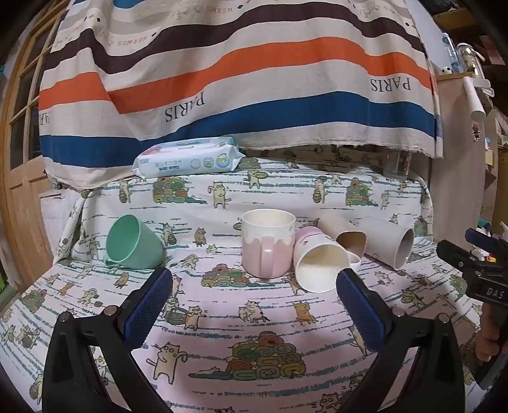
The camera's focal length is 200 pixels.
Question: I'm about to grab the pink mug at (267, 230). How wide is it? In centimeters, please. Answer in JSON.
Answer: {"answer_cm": 7.6}

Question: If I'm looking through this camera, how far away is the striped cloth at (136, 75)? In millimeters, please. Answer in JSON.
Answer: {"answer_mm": 278}

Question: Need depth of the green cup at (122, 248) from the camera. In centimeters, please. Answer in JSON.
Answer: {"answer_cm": 30.1}

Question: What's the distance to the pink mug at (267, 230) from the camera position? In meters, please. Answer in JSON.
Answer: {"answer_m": 0.262}

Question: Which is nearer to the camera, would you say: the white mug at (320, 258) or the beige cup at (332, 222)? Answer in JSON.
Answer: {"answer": "white mug"}

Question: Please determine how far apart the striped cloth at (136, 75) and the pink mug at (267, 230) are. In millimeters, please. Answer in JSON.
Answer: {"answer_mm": 407}

